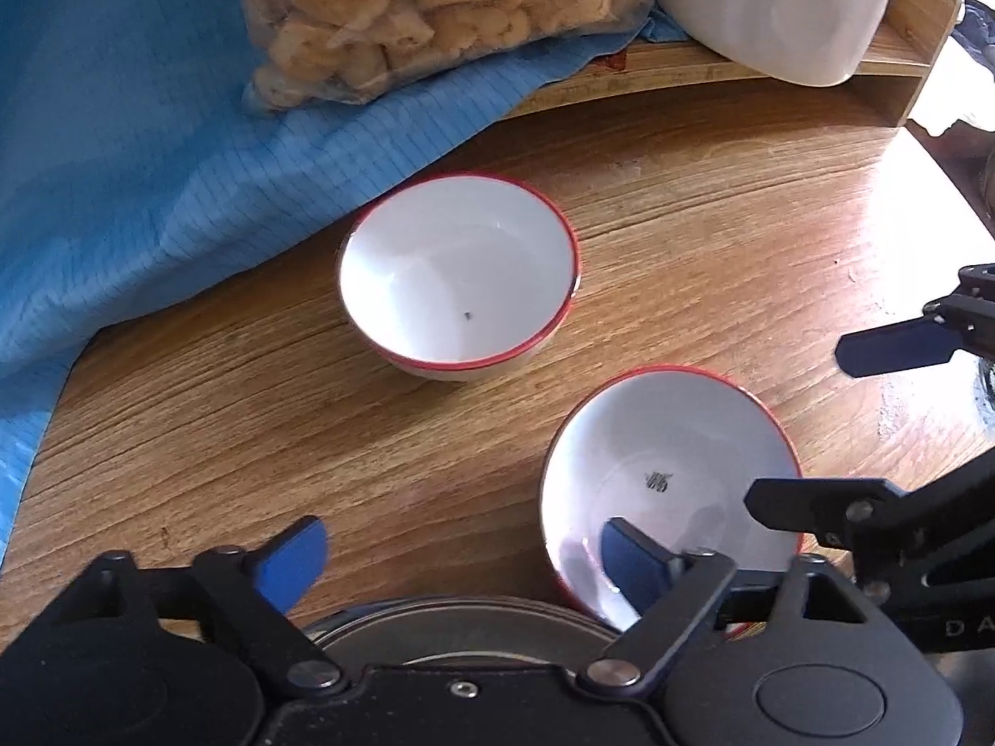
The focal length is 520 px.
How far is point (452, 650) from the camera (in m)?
0.143
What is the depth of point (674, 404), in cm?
16.1
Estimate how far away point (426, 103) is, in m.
0.161
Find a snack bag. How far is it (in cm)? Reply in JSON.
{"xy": [353, 16], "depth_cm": 12.6}
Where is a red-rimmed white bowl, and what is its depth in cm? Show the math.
Location: (459, 272)
Endpoints: (351, 320), (573, 231)
Apparent size = sqrt((573 - 351)**2 + (320 - 231)**2) = 239 px
Real size ~ 8.5 cm
Depth = focal length * real size / apparent size = 520 * 8.5 / 239 = 18.5 cm
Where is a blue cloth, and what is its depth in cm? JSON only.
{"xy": [94, 176], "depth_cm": 16.5}
